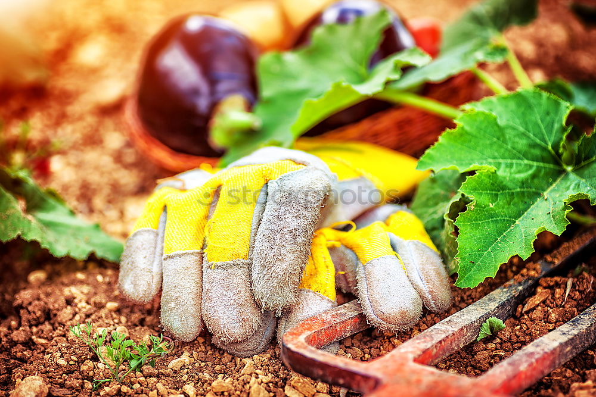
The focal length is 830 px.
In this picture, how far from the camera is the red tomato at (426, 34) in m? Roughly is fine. About 0.76 meters
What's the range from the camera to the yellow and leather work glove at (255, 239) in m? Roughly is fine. About 0.48 meters
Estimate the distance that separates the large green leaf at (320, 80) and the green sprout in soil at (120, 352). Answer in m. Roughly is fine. About 0.27 meters
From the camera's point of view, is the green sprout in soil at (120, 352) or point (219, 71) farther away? Point (219, 71)
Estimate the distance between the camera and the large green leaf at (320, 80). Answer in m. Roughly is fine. About 0.64 meters
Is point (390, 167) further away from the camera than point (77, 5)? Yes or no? No
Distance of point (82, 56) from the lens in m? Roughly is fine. About 0.90 meters
